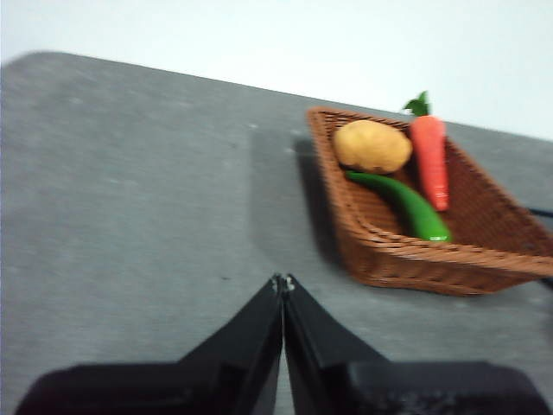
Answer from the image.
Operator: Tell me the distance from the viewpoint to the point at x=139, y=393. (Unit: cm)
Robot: About 5.2 cm.
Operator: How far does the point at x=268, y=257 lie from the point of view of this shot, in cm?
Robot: About 33.6 cm.
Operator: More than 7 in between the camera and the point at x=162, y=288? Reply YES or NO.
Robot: YES.
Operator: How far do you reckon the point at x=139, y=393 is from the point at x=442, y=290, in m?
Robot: About 0.330 m.
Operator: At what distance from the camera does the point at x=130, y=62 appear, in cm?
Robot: About 69.2 cm.
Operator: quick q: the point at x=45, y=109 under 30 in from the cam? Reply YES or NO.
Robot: YES.
